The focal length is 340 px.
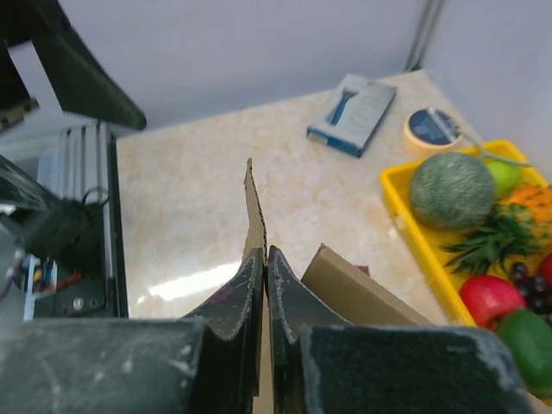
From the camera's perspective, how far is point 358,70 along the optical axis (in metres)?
0.79

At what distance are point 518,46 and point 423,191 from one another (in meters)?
0.32

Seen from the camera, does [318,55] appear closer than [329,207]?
No

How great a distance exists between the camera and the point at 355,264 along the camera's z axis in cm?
52.9

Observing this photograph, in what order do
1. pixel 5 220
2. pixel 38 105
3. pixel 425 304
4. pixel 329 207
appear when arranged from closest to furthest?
pixel 38 105 → pixel 5 220 → pixel 425 304 → pixel 329 207

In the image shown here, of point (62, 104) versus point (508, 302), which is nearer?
point (62, 104)

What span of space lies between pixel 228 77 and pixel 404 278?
0.52 meters

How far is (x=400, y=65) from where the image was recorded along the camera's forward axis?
2.694 feet

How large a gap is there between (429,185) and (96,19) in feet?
1.93

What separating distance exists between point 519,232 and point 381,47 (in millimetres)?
508

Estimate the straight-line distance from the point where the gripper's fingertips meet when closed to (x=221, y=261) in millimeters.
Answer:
401

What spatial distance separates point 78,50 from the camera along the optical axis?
22.5 centimetres

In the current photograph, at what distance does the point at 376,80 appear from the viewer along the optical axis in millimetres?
786

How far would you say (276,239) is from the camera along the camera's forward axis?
0.56m

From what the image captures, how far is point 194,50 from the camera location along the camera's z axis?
0.64 metres

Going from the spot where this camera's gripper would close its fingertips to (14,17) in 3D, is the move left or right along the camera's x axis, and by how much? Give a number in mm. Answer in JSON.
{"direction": "left", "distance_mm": 164}

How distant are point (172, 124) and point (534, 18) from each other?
2.255 ft

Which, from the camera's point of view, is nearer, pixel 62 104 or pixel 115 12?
pixel 62 104

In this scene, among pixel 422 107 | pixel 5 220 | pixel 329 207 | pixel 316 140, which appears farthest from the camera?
pixel 422 107

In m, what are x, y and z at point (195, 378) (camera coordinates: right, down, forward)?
(-0.007, 0.015, 0.030)

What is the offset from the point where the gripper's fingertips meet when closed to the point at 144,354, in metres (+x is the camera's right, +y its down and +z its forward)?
(-0.009, -0.007, -0.118)

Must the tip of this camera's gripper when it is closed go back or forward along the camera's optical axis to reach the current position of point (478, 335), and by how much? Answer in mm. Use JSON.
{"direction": "back", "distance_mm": 116}

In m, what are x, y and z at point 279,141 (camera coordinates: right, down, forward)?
(0.008, -0.135, 0.671)

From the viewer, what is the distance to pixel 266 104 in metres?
0.73

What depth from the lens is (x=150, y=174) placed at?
2.083 feet

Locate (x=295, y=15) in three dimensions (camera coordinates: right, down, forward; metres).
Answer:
(0.037, -0.371, 0.641)

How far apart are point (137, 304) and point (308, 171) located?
0.36 metres
